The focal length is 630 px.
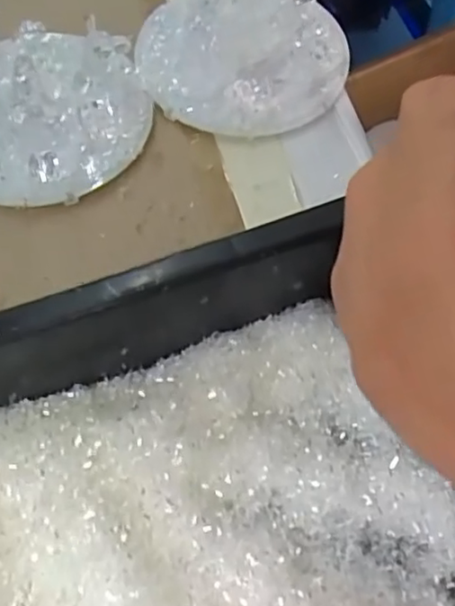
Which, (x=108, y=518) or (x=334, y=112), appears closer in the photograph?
(x=108, y=518)

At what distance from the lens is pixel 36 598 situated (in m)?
0.24

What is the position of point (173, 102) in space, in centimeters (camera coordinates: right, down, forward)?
(-3.2, -11.8, 36.8)

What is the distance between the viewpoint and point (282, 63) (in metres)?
0.36

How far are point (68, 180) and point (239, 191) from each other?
0.10m

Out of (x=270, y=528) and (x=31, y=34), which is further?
(x=31, y=34)

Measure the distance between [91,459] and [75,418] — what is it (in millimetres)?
18

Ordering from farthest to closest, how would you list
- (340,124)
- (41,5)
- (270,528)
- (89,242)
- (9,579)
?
1. (41,5)
2. (340,124)
3. (89,242)
4. (270,528)
5. (9,579)

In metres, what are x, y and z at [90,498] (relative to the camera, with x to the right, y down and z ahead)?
(-0.054, 0.076, 0.252)

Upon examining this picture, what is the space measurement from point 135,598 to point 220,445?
0.213 feet

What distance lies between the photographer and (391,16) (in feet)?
4.56

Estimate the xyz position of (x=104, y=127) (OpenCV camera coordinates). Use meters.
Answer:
(-0.070, -0.100, 0.355)

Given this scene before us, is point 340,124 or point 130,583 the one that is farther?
point 340,124

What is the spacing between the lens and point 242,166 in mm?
361

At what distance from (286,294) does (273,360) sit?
0.03 metres

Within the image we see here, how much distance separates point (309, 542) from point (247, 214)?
17.4 cm

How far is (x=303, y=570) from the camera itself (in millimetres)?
260

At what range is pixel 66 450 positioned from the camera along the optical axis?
0.25 meters

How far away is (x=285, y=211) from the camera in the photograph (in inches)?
14.15

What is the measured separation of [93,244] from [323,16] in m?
0.20

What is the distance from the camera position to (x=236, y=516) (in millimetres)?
269

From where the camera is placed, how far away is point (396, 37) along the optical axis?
4.764 feet

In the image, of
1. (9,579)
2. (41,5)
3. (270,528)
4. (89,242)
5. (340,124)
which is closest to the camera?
(9,579)
